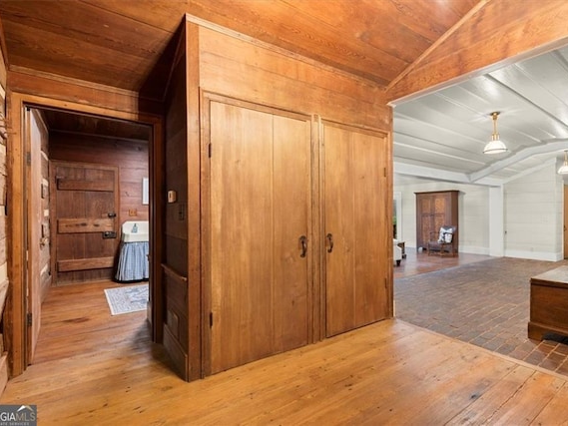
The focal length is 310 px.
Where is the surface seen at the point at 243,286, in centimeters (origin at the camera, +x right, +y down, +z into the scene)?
(-30, 55, 228)

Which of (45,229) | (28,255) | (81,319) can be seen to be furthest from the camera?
(45,229)

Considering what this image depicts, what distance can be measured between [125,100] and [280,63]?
1.36 m

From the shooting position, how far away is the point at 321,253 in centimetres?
265

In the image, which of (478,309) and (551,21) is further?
(478,309)

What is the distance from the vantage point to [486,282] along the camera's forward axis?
5.18 metres

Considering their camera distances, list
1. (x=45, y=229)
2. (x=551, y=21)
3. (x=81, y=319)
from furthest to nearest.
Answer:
(x=45, y=229) → (x=81, y=319) → (x=551, y=21)

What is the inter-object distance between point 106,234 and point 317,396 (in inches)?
184

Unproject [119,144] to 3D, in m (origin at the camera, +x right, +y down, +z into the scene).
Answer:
(-2.84, -1.19, 5.36)

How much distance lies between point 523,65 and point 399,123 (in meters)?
1.68

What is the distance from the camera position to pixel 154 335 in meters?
2.77

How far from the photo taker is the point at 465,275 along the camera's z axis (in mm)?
5789

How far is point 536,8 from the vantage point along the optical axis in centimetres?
208

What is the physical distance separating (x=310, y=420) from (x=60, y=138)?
5421 mm

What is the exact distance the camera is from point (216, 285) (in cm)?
217

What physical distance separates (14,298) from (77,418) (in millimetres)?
1053

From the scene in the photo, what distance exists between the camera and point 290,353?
2.43 m

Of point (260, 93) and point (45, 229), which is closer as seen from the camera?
point (260, 93)

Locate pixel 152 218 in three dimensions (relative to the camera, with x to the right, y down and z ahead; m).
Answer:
(-1.20, 0.05, 2.81)

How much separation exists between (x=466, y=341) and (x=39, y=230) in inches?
167

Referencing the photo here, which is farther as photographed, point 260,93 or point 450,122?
point 450,122

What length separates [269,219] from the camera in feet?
7.83

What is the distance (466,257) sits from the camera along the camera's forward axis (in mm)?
8204
